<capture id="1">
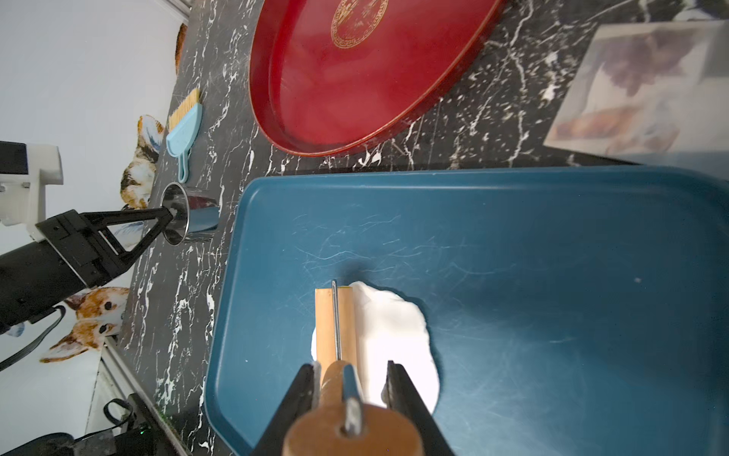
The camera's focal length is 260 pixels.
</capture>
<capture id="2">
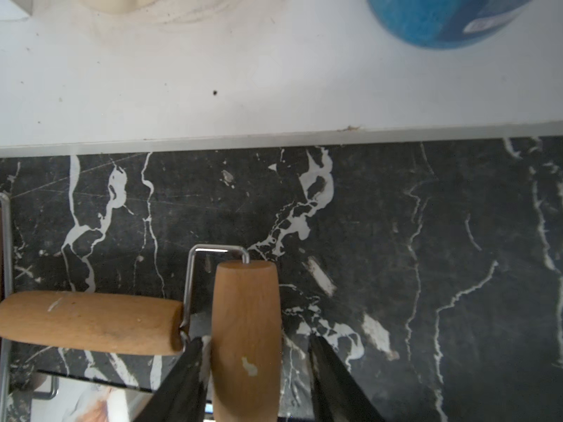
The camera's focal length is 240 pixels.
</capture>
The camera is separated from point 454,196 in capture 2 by 12 centimeters.
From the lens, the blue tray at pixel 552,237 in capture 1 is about 15 centimeters away.
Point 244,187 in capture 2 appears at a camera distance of 12 centimeters.
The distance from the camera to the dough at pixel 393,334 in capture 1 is 19 centimeters.
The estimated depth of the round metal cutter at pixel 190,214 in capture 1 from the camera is 30 centimeters.
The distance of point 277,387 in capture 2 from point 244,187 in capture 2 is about 8 centimeters.
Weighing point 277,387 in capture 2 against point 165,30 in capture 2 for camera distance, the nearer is point 277,387 in capture 2.
